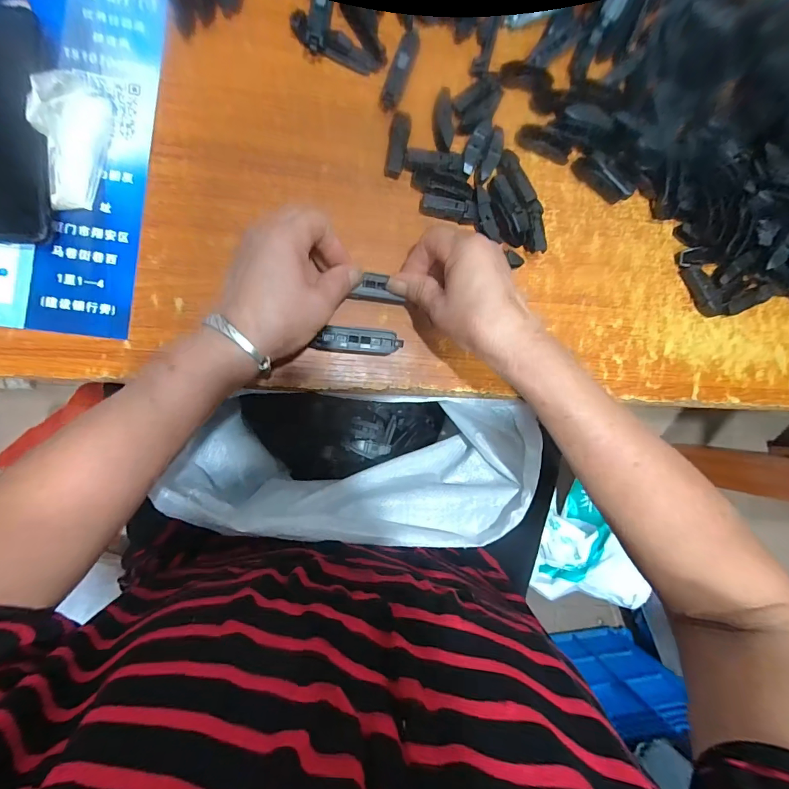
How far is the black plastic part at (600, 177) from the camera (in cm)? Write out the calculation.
Edges: (578, 158), (628, 198)
Physical size ≈ 5.9 cm
Size in pixels = √((628 - 578)² + (198 - 158)²) = 64 px
Focal length ≈ 410 px
Depth = focal length · physical size / size in pixels = 410 · 5.9 / 64 = 37.8 cm
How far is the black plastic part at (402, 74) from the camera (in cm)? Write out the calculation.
Edges: (415, 28), (384, 110)
Physical size ≈ 7.5 cm
Size in pixels = √((415 - 384)² + (110 - 28)²) = 88 px
Depth = focal length · physical size / size in pixels = 410 · 7.5 / 88 = 34.9 cm
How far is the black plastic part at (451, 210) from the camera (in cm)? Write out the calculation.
Edges: (419, 205), (476, 214)
Physical size ≈ 5.0 cm
Size in pixels = √((476 - 419)² + (214 - 205)²) = 58 px
Depth = focal length · physical size / size in pixels = 410 · 5.0 / 58 = 35.3 cm
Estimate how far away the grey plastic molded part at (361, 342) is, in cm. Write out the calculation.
Edges: (314, 338), (403, 346)
Physical size ≈ 7.3 cm
Size in pixels = √((403 - 314)² + (346 - 338)²) = 89 px
Depth = focal length · physical size / size in pixels = 410 · 7.3 / 89 = 33.6 cm
